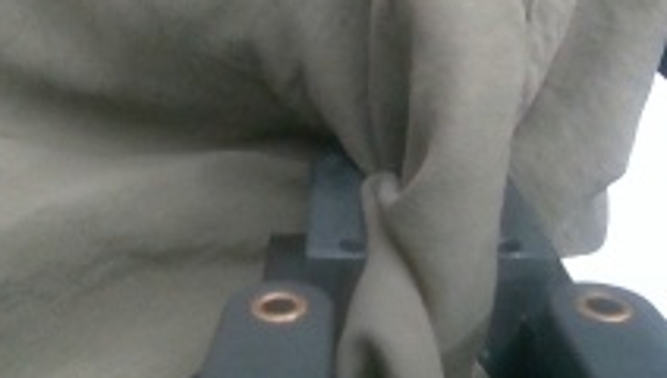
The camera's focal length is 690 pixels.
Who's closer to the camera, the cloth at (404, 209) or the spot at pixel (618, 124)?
The cloth at (404, 209), I think.

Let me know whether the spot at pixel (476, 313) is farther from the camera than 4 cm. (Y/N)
Y

